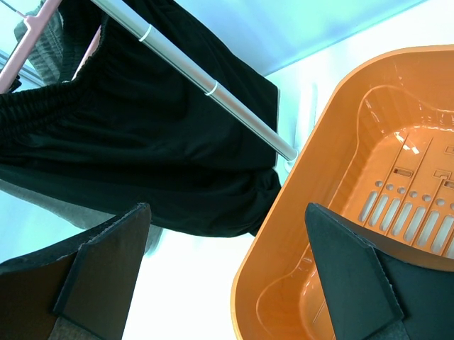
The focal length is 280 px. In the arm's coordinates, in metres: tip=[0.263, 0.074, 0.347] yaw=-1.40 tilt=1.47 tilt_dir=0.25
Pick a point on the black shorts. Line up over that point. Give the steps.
Black shorts: at (142, 163)
Spot straight below the gripper: (382, 290)
Offset right in the picture ~ -0.195 m
Offset up in the picture ~ 0.149 m
Picture right, in the arm's axes = (cos(yaw), sin(yaw)) = (cos(-1.40), sin(-1.40)) = (0.170, -0.985)
Picture up, in the arm's axes = (-sin(yaw), cos(yaw)) = (0.985, 0.170)
Move = offset right * picture right + offset up * picture up = -0.195 * (0.170, -0.985) + 0.149 * (0.985, 0.170) = (0.114, 0.217) m
New position = tip + move = (0.263, 0.074) + (0.114, 0.217) = (0.377, 0.291) m
Length of the move = sqrt(0.114**2 + 0.217**2) = 0.245 m
Lined up before the move (within 0.02 m)? 0.245 >= 0.02, so no
